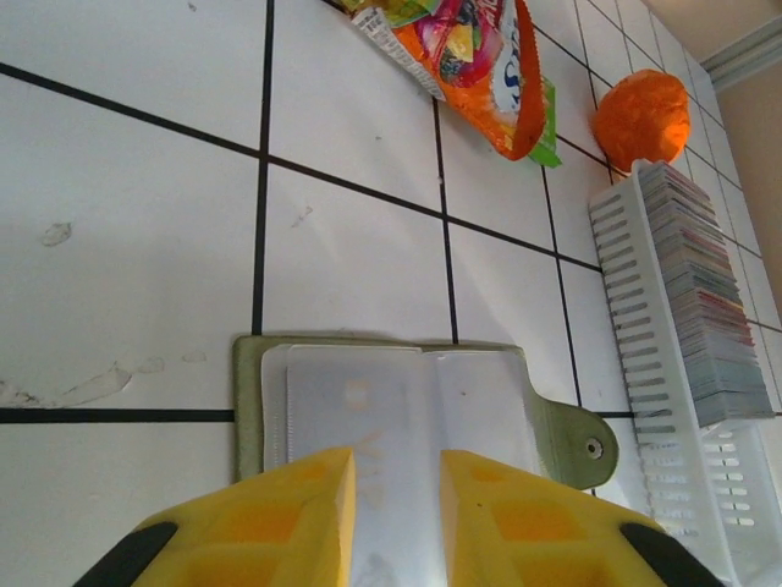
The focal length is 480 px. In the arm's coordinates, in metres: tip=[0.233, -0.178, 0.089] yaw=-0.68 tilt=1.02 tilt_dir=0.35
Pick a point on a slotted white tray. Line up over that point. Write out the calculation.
Slotted white tray: at (712, 498)
Where the gripper would land: (234, 474)
Error right in the picture ≈ 0.255 m
Error up in the picture ≈ -0.012 m
Picture right, in the arm's axes = (cos(yaw), sin(yaw)) = (cos(-0.68), sin(-0.68)) = (0.778, -0.629)
Picture up, in the arm's axes = (-sin(yaw), cos(yaw)) = (0.629, 0.778)
Move = error right × picture right + error up × picture up = 0.255 × (0.778, -0.629) + (-0.012) × (0.629, 0.778) = (0.191, -0.170) m
New position = tip + move = (0.233, -0.178) + (0.191, -0.170) = (0.424, -0.348) m
Distance to move = √(0.191² + (-0.170)²) = 0.256 m
Lined up before the move (within 0.02 m)? 0.256 ≥ 0.02, so no
